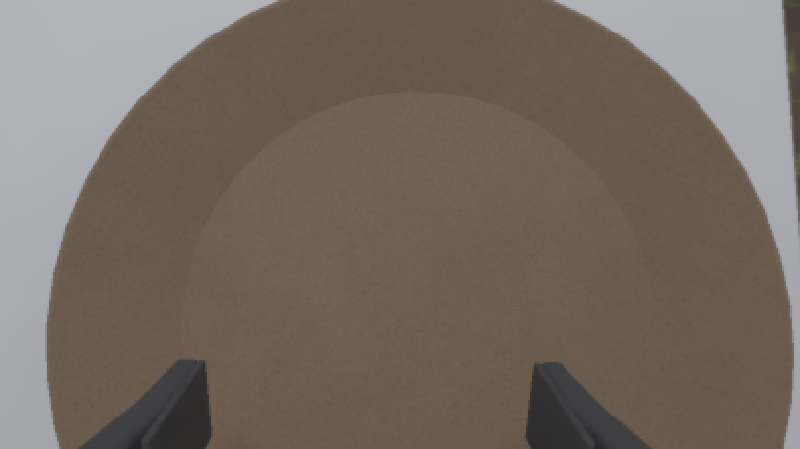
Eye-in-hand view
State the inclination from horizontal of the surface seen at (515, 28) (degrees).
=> 32
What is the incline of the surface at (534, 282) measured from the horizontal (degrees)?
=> 0
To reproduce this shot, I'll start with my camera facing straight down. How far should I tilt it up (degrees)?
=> 13
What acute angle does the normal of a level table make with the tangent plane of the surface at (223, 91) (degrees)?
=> 59
